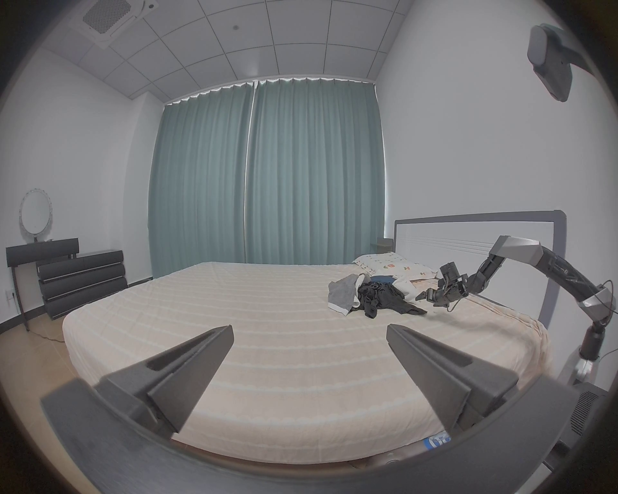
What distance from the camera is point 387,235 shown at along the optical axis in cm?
187.0

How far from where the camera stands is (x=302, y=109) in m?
1.780

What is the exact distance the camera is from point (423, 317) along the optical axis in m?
0.576

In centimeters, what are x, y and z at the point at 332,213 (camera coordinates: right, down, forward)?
(28.3, -40.0, 194.1)

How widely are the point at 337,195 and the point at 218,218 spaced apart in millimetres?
1494

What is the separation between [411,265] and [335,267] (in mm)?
665

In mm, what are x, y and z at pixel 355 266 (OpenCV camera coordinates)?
(442, 182, 1520)

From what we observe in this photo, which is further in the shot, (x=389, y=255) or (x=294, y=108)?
(x=294, y=108)

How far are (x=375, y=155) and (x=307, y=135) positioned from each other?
2.883 ft

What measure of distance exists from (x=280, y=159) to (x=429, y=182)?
159.5 cm

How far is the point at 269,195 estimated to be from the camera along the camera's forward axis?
6.265 ft

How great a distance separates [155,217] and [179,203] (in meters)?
0.513

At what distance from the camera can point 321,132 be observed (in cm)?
182.1

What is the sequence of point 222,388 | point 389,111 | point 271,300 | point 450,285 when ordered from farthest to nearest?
point 389,111
point 271,300
point 450,285
point 222,388

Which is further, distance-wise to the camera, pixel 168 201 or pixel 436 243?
pixel 168 201

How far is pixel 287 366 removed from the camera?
1.235ft

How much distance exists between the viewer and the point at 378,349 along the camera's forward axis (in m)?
0.432

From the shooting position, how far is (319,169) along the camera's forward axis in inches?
73.94

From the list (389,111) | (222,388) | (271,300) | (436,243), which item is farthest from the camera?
(389,111)

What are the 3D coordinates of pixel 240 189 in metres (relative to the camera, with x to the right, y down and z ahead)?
(-0.823, -0.698, 1.892)

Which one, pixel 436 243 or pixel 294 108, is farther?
pixel 294 108

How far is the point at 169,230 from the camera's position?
1.942 meters

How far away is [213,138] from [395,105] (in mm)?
2272
